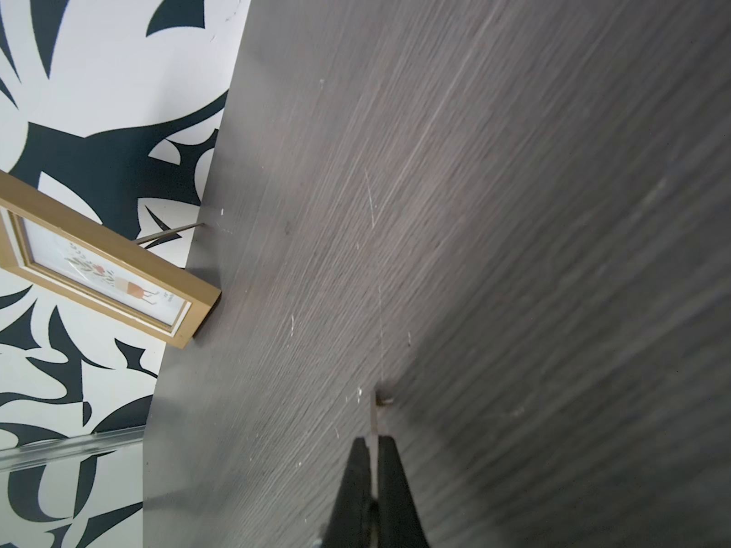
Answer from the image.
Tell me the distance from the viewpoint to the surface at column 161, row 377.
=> The camera sees the surface at column 161, row 377 at a depth of 59.9 cm.
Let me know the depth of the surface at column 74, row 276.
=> The surface at column 74, row 276 appears at a camera distance of 33.8 cm.
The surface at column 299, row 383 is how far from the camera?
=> The depth of the surface at column 299, row 383 is 17.7 cm.
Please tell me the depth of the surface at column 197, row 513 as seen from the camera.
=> The depth of the surface at column 197, row 513 is 32.9 cm.
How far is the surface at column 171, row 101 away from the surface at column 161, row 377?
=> The segment joining the surface at column 171, row 101 and the surface at column 161, row 377 has a length of 46.6 cm.
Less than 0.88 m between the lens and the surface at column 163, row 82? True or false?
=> True.
